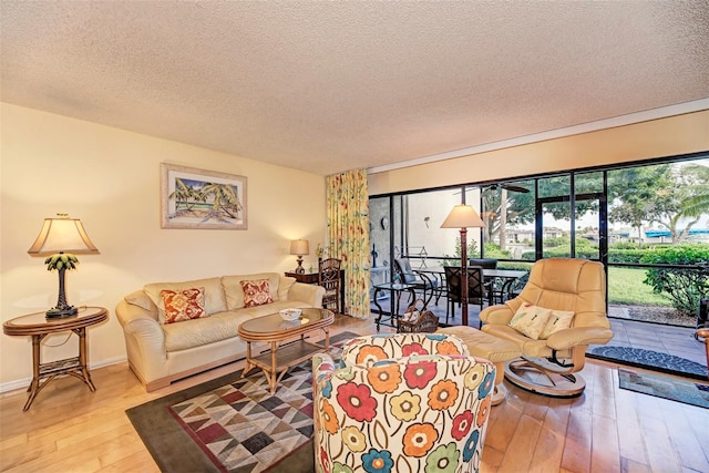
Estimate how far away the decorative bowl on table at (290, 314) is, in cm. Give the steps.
Edge pixels: (278, 313), (301, 313)
Actual size ≈ 23.7 cm
Size in the image = 301 − 278 = 23 px
Focal length ≈ 300 px
Distance from the camera = focal length × actual size / size in the image = 300 × 23.7 / 23 = 309.1 cm
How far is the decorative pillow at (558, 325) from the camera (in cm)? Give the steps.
Edge pixels: (539, 338), (574, 312)
Actual size ≈ 38.7 cm
Size in the image = √((574 − 539)² + (338 − 312)²) = 44 px
Distance from the camera = focal length × actual size / size in the image = 300 × 38.7 / 44 = 263.9 cm
